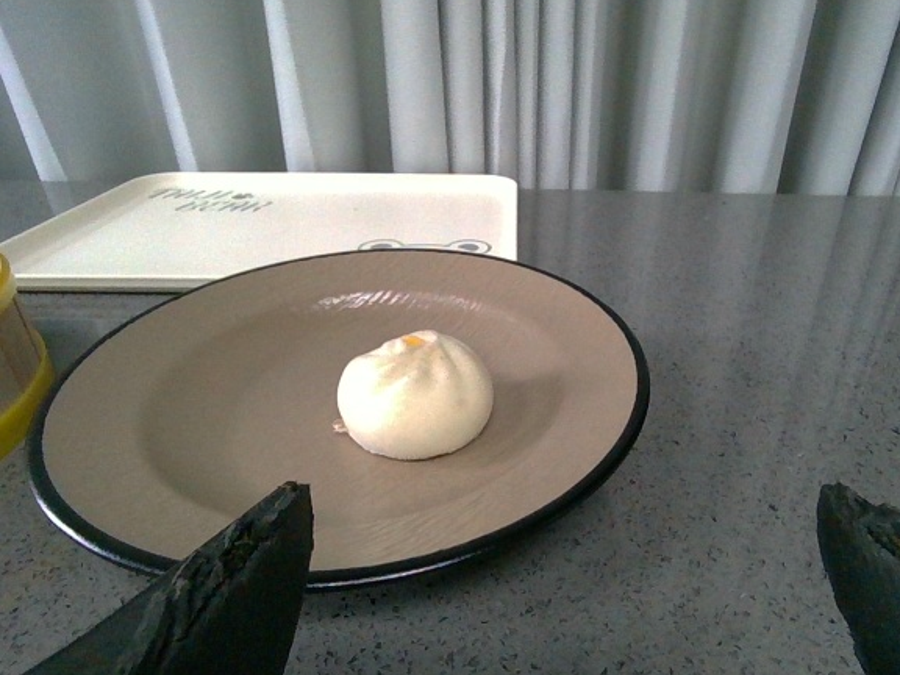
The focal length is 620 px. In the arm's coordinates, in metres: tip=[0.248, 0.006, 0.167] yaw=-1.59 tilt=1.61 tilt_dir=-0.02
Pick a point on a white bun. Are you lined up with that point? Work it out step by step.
White bun: pixel (416, 396)
Where the gripper would land if it went straight down: below the image
Error right in the image ≈ -0.040 m
Error up in the image ≈ 0.116 m
Image right, in the arm's axes = (cos(yaw), sin(yaw)) = (cos(-1.59), sin(-1.59)) = (-0.019, -1.000)
Image up, in the arm's axes = (-sin(yaw), cos(yaw)) = (1.000, -0.019)
Move = error right × image right + error up × image up = -0.040 × (-0.019, -1.000) + 0.116 × (1.000, -0.019) = (0.117, 0.038) m
Goal = tip + move = (0.248, 0.006) + (0.117, 0.038) = (0.365, 0.044) m
Length of the move = √(0.117² + 0.038²) = 0.123 m
Lined up (within 0.02 m)? 0.123 ≥ 0.02, so no
